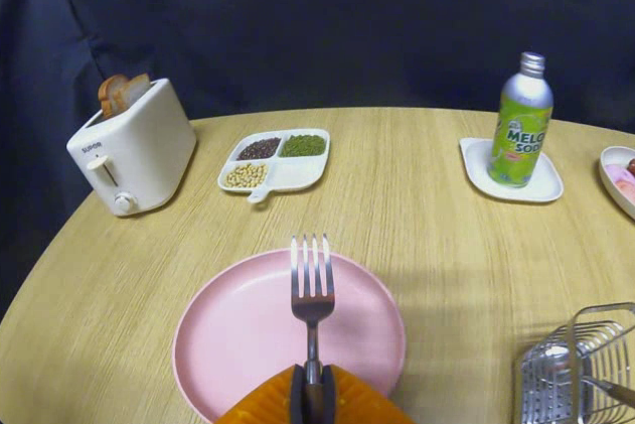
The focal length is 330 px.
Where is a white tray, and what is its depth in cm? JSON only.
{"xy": [277, 159], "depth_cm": 45.4}
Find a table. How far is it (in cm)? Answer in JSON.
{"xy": [428, 232], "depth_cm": 33.9}
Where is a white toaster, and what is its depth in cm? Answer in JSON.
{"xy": [133, 148], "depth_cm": 36.5}
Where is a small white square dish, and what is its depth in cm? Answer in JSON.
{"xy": [543, 185], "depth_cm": 34.5}
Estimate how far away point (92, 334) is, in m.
0.298
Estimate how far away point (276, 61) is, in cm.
61.8
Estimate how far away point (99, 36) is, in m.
0.602
